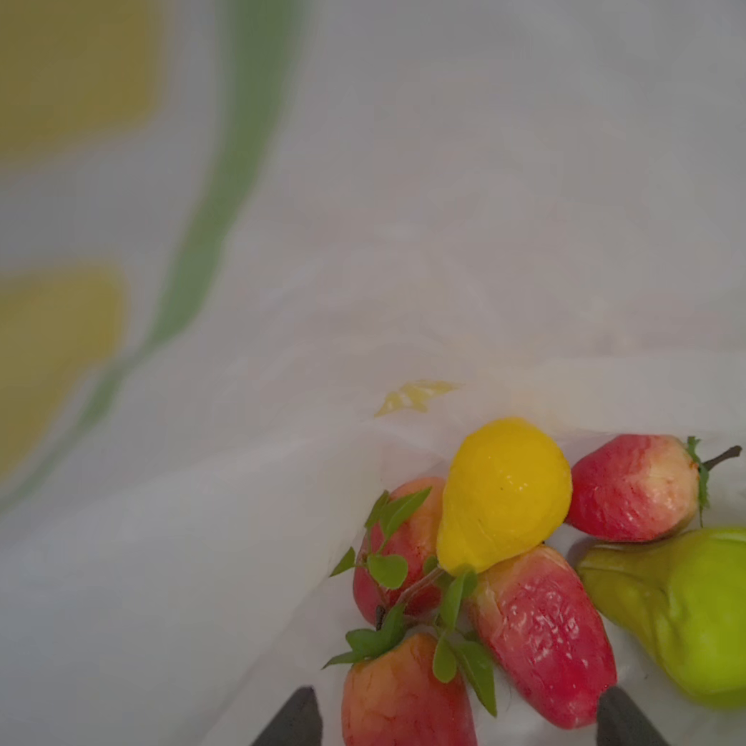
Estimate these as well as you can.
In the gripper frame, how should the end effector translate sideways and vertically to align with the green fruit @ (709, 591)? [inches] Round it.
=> Shift 4 in right and 2 in down.
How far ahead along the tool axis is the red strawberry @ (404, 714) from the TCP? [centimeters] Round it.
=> It's 6 cm.
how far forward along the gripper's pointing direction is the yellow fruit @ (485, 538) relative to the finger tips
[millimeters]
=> 98 mm ahead.
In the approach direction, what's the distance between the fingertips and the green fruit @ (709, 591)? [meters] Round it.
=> 0.08 m from the fingertips.
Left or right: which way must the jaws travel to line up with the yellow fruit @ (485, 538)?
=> That's right.
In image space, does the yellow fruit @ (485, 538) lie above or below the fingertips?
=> In the photo, the yellow fruit @ (485, 538) is above the fingertips.
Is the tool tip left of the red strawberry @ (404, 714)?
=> No.
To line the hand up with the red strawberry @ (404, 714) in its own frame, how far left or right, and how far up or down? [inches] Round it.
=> It's 1 in left and 4 in down.
